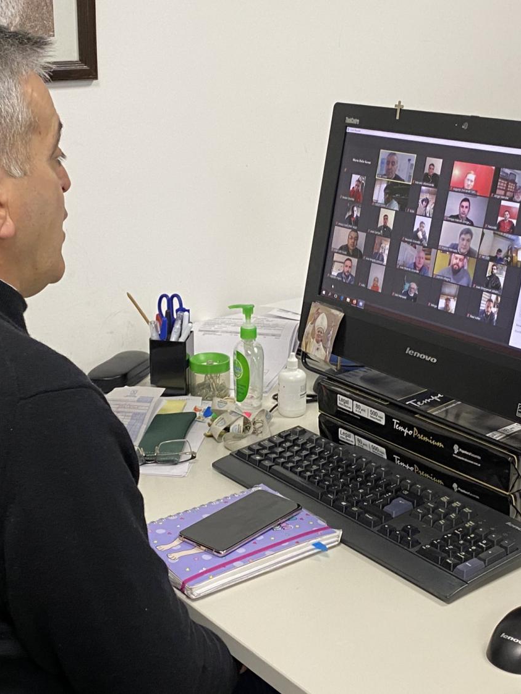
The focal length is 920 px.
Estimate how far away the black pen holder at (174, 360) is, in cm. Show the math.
Opposite edges: (171, 340), (171, 395)
Real size ~ 11.2 cm
Size in pixels = 395 - 340 = 55 px
Distance from the camera = focal length * real size / size in pixels = 920 * 11.2 / 55 = 187.3 cm
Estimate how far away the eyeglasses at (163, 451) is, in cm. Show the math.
Opposite edges: (138, 459), (195, 451)
Real size ~ 9.7 cm
Size in pixels = sqrt((195 - 138)**2 + (459 - 451)**2) = 58 px
Distance from the camera = focal length * real size / size in pixels = 920 * 9.7 / 58 = 153.9 cm
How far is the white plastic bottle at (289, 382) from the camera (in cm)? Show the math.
Opposite edges: (291, 353), (291, 418)
Real size ~ 12.3 cm
Size in pixels = 418 - 353 = 65 px
Distance from the camera = focal length * real size / size in pixels = 920 * 12.3 / 65 = 174.1 cm
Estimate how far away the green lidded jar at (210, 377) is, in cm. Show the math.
Opposite edges: (209, 352), (209, 402)
Real size ~ 10.0 cm
Size in pixels = 402 - 352 = 50 px
Distance from the camera = focal length * real size / size in pixels = 920 * 10.0 / 50 = 184.0 cm
